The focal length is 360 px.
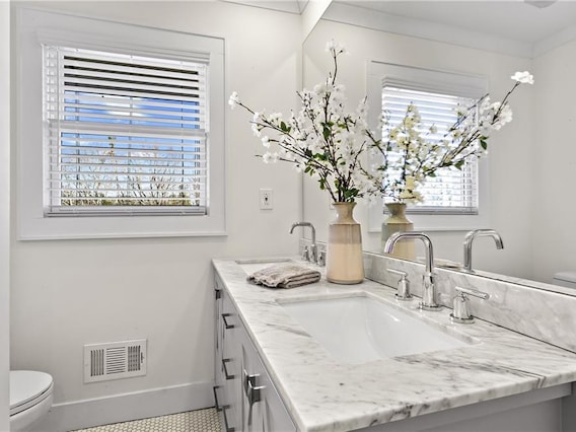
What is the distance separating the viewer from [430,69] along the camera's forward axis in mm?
1245

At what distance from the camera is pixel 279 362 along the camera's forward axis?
2.32 ft

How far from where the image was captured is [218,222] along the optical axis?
78.9 inches

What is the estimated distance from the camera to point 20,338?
1.70 meters

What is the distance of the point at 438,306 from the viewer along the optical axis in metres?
1.07

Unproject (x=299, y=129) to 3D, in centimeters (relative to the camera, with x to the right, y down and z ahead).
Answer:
(5, -35, 144)

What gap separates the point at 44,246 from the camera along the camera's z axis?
1.73 metres

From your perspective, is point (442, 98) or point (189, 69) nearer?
point (442, 98)

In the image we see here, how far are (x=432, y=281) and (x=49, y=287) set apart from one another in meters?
1.77

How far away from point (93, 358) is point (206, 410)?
0.66m

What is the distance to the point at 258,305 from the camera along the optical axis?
110cm

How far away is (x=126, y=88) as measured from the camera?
1.86 m

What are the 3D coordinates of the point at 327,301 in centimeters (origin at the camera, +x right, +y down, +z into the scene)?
(14, 30, 125)

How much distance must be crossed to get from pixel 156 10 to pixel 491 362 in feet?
7.09

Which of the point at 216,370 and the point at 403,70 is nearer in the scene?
the point at 403,70

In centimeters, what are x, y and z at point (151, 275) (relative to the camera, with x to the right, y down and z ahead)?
(-74, 32, 190)

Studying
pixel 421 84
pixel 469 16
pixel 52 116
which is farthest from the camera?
pixel 52 116

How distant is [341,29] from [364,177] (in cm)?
79

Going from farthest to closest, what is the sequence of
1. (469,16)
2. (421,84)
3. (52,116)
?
(52,116), (421,84), (469,16)

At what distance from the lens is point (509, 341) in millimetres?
823

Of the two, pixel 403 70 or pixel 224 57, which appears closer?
pixel 403 70

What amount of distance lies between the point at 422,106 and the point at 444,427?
1013mm

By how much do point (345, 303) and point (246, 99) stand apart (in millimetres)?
1341
